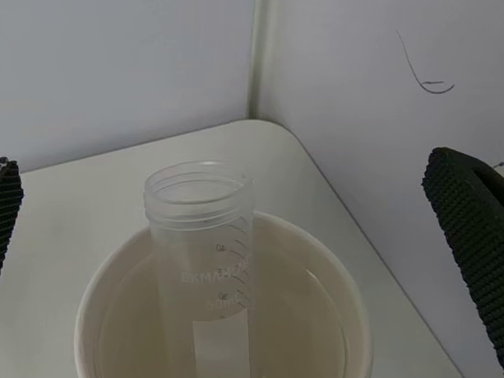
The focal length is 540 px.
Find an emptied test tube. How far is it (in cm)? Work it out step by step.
Pixel: (190, 281)
Edge pixels: (163, 320), (254, 311)
Span in the image = √((254 − 163)² + (320 − 311)²) = 91 px
Physical span ≈ 2.8 cm
Distance = focal length × physical span / span in the image = 540 × 2.8 / 91 = 16.6 cm
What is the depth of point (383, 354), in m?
0.230
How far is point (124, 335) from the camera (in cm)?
15.6
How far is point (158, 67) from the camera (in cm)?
29.6
